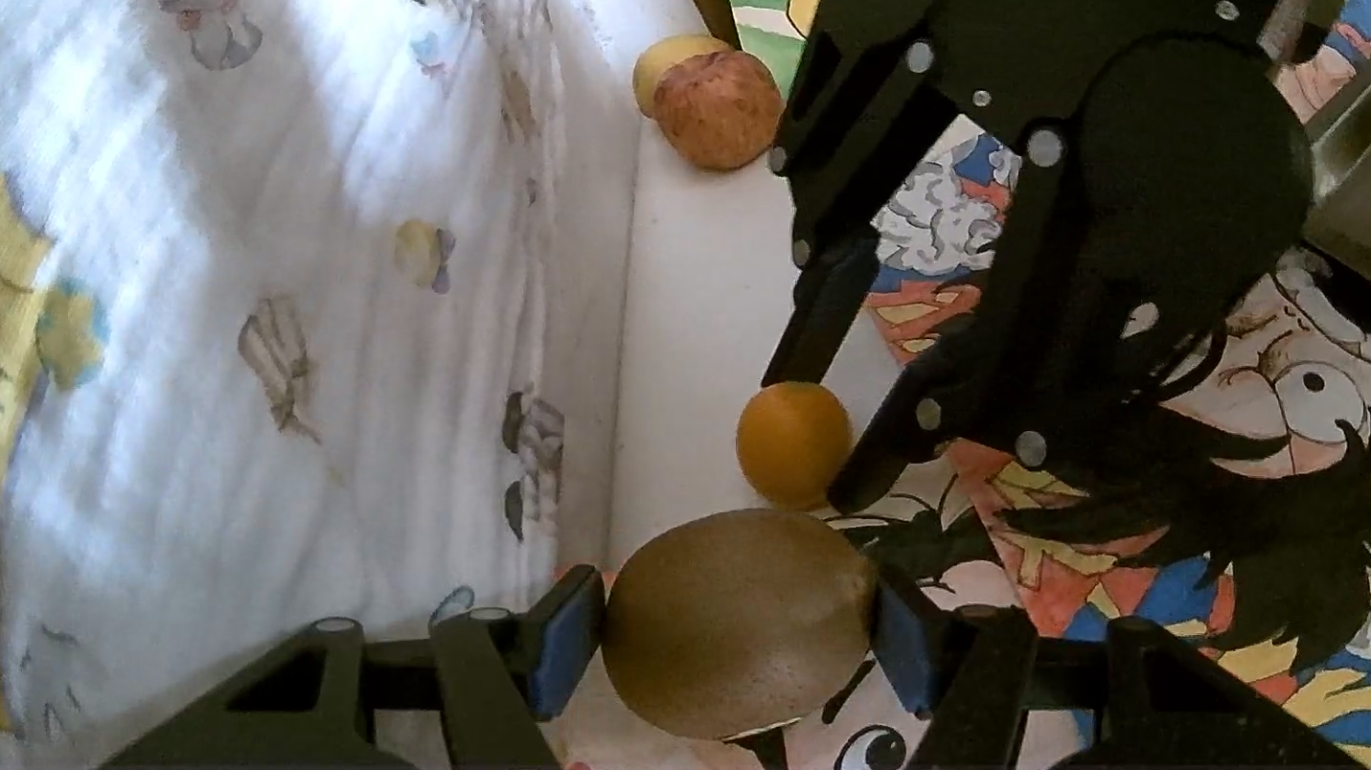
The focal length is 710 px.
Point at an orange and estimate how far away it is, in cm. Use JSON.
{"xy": [790, 446], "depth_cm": 20.1}
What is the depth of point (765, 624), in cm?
12.4
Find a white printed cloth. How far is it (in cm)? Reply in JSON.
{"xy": [249, 226], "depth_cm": 9.5}
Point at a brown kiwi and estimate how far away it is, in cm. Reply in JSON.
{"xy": [738, 638], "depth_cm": 12.4}
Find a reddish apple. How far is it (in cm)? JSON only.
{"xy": [719, 111], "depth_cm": 32.8}
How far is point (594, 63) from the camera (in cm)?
37.5
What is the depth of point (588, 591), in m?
0.133
